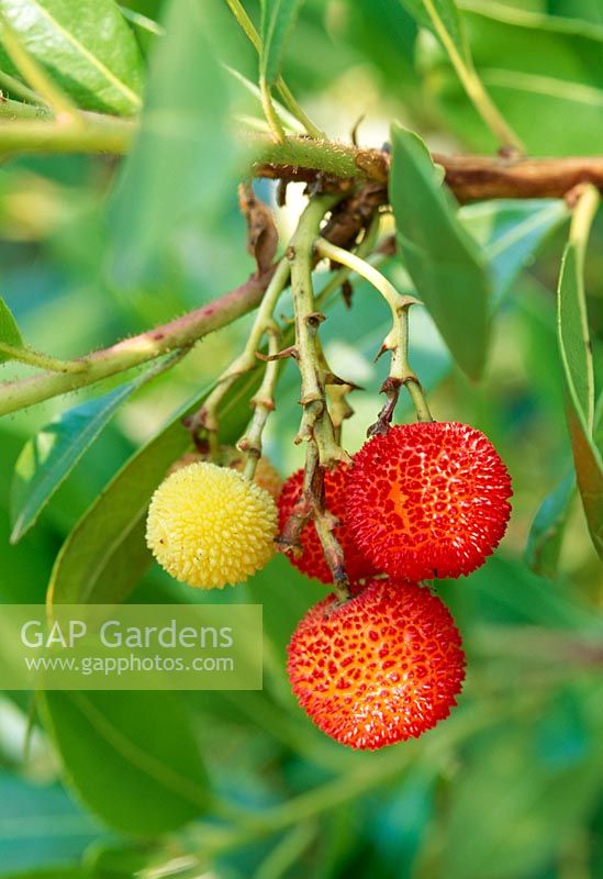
Prompt: How long is the fruit stalk near (313, 397) in actual size (centimeters)?
Response: 5 cm

Prompt: I'm curious how wide the orange-red fruit near (377, 664) is. (in centimeters)
Response: 2 cm

Prompt: Depth reading at the orange-red fruit near (377, 664) (centimeters)?
Response: 21 cm

